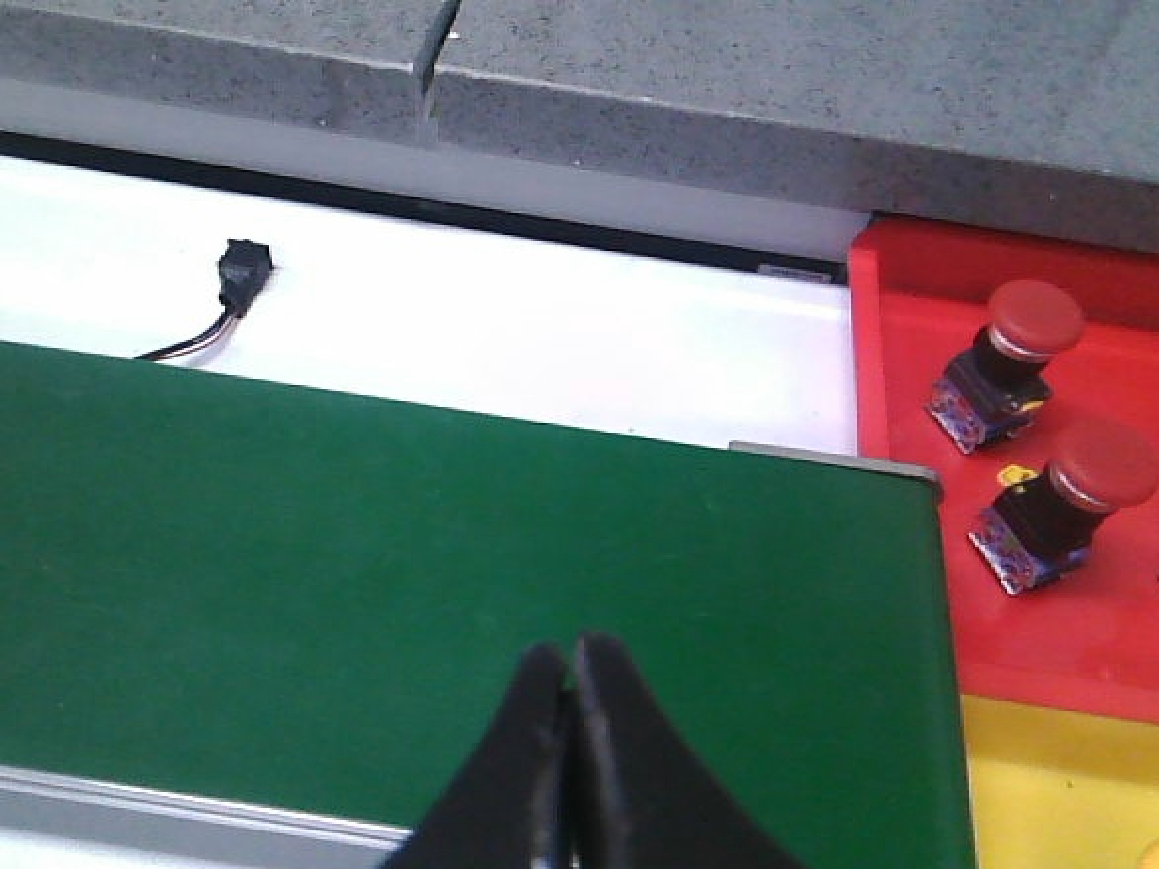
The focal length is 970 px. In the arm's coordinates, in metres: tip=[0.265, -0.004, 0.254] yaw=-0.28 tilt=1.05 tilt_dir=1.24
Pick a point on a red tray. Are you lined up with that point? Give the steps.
Red tray: pixel (1092, 642)
Going straight down, the gripper lands: below the picture
Gap right in the picture ≈ 0.223 m
Gap up in the picture ≈ 0.138 m
Picture right, in the arm's axes = (cos(yaw), sin(yaw)) = (cos(-0.28), sin(-0.28)) = (0.961, -0.276)
Picture up, in the arm's axes = (-sin(yaw), cos(yaw)) = (0.276, 0.961)
Move = gap right × picture right + gap up × picture up = 0.223 × (0.961, -0.276) + 0.138 × (0.276, 0.961) = (0.252, 0.071) m
New position = tip + move = (0.265, -0.004) + (0.252, 0.071) = (0.517, 0.067) m
Distance to move = √(0.252² + 0.071²) = 0.262 m
Lined up (within 0.02 m)? 0.262 ≥ 0.02, so no
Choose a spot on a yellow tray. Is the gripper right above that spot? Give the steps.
Yellow tray: pixel (1075, 790)
Going straight down, the gripper lands: below the picture
Gap right in the picture ≈ 0.197 m
Gap up in the picture ≈ 0.079 m
Picture right, in the arm's axes = (cos(yaw), sin(yaw)) = (cos(-0.28), sin(-0.28)) = (0.961, -0.276)
Picture up, in the arm's axes = (-sin(yaw), cos(yaw)) = (0.276, 0.961)
Move = gap right × picture right + gap up × picture up = 0.197 × (0.961, -0.276) + 0.079 × (0.276, 0.961) = (0.211, 0.022) m
New position = tip + move = (0.265, -0.004) + (0.211, 0.022) = (0.476, 0.018) m
Distance to move = √(0.211² + 0.022²) = 0.212 m
Lined up (within 0.02 m)? 0.212 ≥ 0.02, so no
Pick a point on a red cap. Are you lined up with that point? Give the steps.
Red cap: pixel (1035, 316)
Going straight down, the gripper lands: below the picture
Gap right in the picture ≈ 0.197 m
Gap up in the picture ≈ 0.239 m
Picture right, in the arm's axes = (cos(yaw), sin(yaw)) = (cos(-0.28), sin(-0.28)) = (0.961, -0.276)
Picture up, in the arm's axes = (-sin(yaw), cos(yaw)) = (0.276, 0.961)
Move = gap right × picture right + gap up × picture up = 0.197 × (0.961, -0.276) + 0.239 × (0.276, 0.961) = (0.255, 0.175) m
New position = tip + move = (0.265, -0.004) + (0.255, 0.175) = (0.520, 0.171) m
Distance to move = √(0.255² + 0.175²) = 0.309 m
Lined up (within 0.02 m)? 0.309 ≥ 0.02, so no
